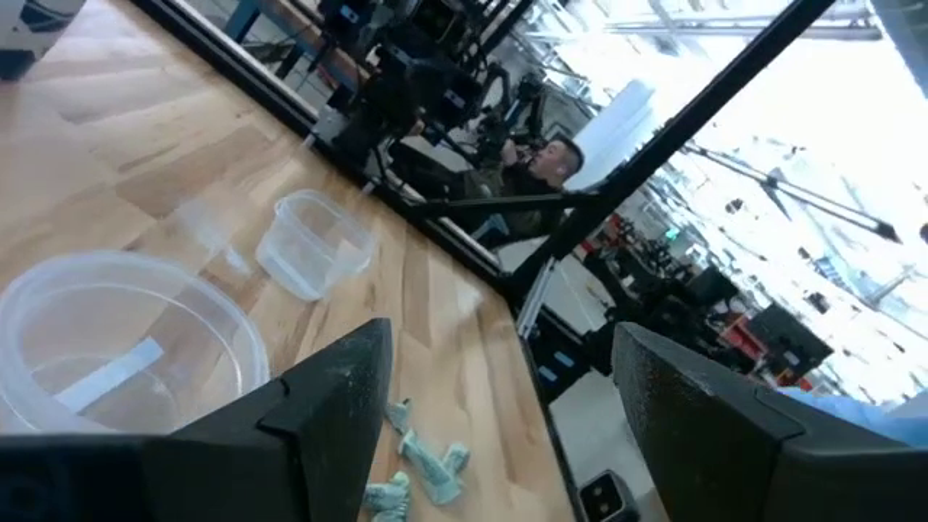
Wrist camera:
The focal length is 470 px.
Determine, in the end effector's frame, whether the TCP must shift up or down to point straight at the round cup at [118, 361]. down
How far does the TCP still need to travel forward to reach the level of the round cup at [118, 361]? 11.3 cm
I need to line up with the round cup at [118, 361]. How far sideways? 19.2 cm left
